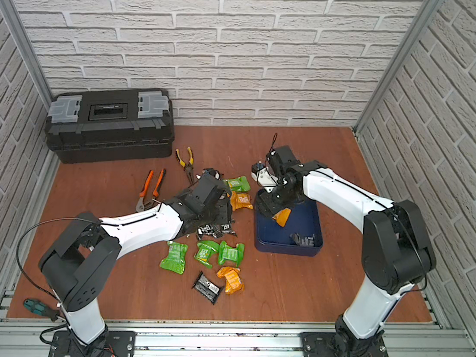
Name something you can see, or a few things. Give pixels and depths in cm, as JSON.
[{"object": "black flat snack packet", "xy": [206, 287], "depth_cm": 83.3}, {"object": "orange cookie packet", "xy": [233, 282], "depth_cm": 84.3}, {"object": "black plastic toolbox", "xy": [101, 125], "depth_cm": 99.4}, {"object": "yellow handled pliers", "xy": [191, 159], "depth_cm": 111.6}, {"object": "green handled screwdriver", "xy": [28, 304], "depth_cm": 79.3}, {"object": "black checkered packet in box", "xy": [308, 241], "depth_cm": 91.1}]
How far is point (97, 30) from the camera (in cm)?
96.7
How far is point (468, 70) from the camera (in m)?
0.771
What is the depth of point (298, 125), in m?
1.257
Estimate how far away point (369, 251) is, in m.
0.511
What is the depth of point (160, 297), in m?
0.834
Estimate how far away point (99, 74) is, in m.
1.089
